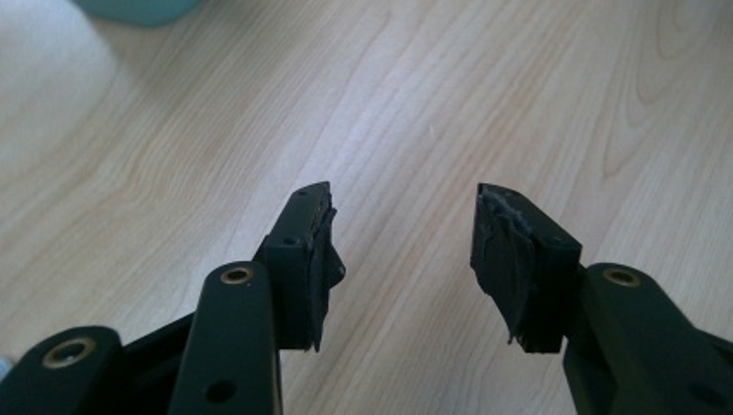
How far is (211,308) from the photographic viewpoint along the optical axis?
64mm

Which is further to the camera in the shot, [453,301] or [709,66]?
[709,66]

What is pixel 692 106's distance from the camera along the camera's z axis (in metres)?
0.189

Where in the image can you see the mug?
(137,7)

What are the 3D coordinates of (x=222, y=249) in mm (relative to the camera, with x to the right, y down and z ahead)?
(-59, 17, 153)

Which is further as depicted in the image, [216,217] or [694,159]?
[694,159]

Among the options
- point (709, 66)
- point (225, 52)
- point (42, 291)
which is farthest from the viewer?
point (709, 66)

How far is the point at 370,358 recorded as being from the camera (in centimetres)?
14.8

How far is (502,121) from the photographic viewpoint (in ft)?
0.584

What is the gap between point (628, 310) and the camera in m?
0.062

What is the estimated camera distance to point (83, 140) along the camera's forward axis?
6.28 inches

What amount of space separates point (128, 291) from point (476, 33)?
0.645 ft

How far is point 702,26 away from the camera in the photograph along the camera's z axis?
0.202 m

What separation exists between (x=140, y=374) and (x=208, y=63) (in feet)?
0.487

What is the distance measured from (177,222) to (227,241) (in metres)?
0.022

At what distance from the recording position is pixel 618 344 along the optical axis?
57 mm

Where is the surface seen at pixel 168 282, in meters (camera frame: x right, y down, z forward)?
(-0.079, 0.030, 0.149)

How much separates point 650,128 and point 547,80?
5.6 cm
